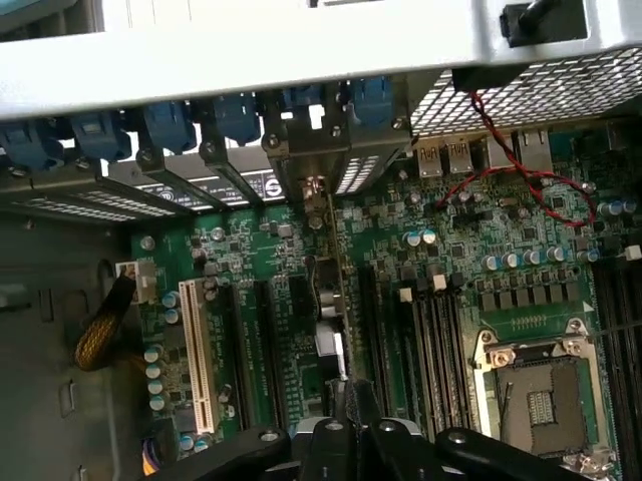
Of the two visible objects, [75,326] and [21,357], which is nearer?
[21,357]

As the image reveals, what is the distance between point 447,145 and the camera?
0.731ft

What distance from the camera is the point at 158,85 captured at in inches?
3.36

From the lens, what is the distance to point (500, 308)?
0.235 meters

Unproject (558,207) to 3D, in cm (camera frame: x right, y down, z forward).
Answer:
(14.7, -2.3, 24.1)

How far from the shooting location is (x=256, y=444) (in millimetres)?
96

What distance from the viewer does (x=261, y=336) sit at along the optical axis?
0.767 ft

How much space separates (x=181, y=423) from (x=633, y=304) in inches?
11.02

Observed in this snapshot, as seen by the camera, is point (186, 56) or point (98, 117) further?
point (98, 117)

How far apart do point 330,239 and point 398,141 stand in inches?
4.27

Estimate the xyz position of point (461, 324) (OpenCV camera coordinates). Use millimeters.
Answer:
(86, 48, 238)

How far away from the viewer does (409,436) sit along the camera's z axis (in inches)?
3.92

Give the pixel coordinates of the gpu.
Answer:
[327,301]

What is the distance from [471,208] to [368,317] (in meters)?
0.091

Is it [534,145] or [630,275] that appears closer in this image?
[534,145]

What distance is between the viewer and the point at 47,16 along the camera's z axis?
0.786ft

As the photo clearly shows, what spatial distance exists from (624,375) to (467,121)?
18.6cm

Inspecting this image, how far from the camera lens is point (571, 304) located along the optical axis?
24.0 centimetres
